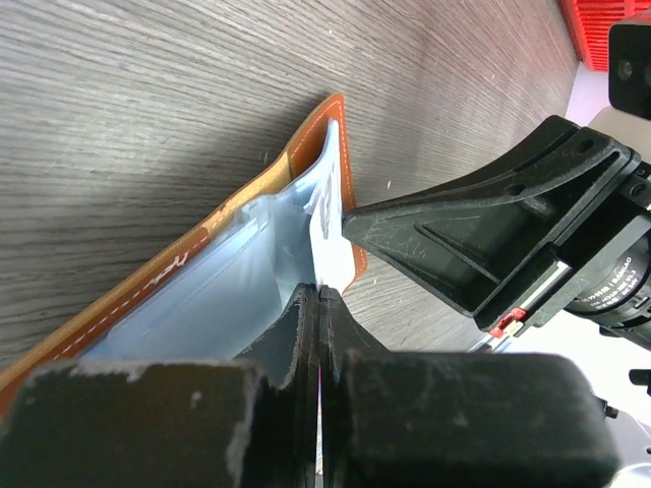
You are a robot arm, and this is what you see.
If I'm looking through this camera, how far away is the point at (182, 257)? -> Roughly 0.133 m from the viewpoint.
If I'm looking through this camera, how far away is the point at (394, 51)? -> Roughly 0.209 m from the viewpoint.
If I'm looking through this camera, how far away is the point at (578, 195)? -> Roughly 0.167 m from the viewpoint.
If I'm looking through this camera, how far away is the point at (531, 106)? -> Roughly 0.449 m from the viewpoint.
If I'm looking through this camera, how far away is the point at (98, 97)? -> Roughly 0.106 m from the viewpoint.
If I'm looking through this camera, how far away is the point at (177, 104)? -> Roughly 0.124 m from the viewpoint.
